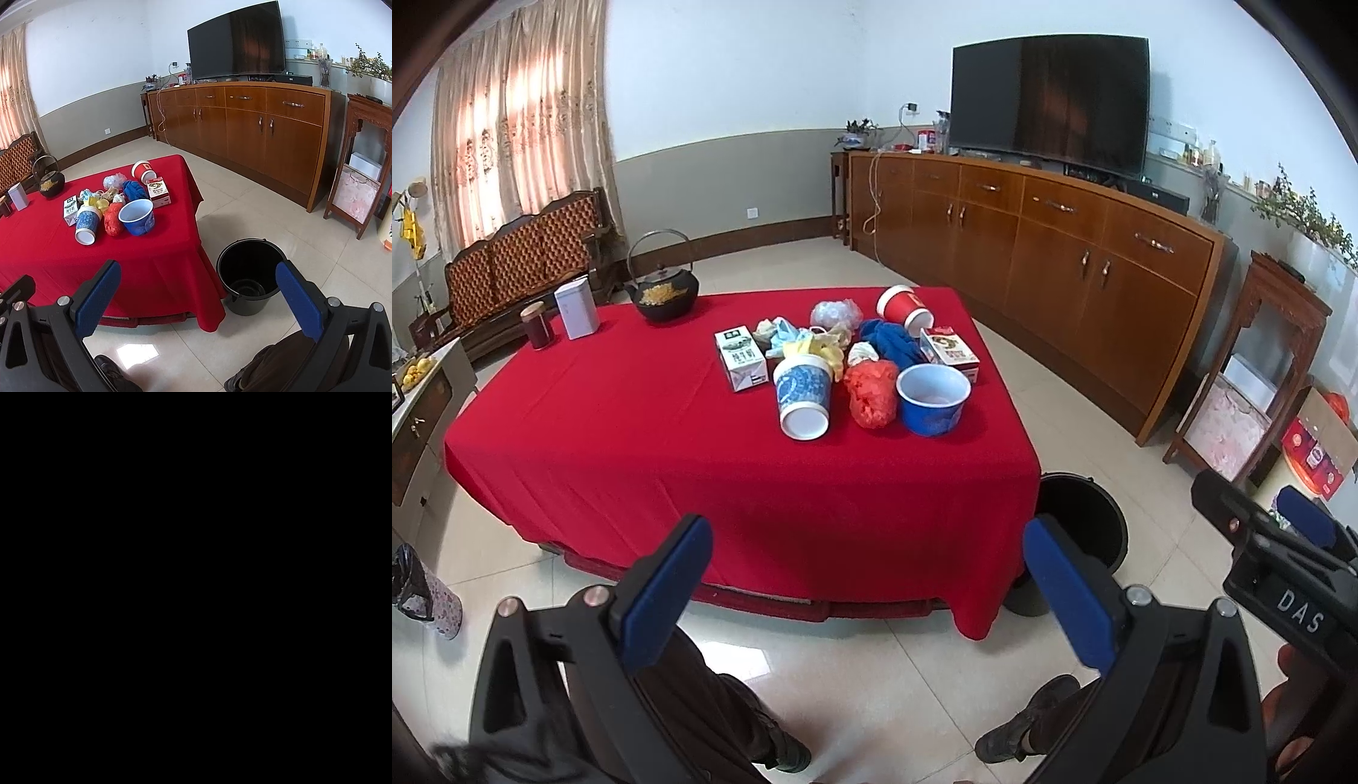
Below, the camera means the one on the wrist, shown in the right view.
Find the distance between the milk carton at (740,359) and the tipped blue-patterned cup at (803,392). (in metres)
0.148m.

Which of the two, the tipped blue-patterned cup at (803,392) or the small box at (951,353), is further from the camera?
The small box.

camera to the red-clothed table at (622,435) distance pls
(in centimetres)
42.7cm.

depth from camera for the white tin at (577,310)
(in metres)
0.634m.

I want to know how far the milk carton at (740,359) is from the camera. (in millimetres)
490mm.

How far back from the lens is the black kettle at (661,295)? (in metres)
0.643m.

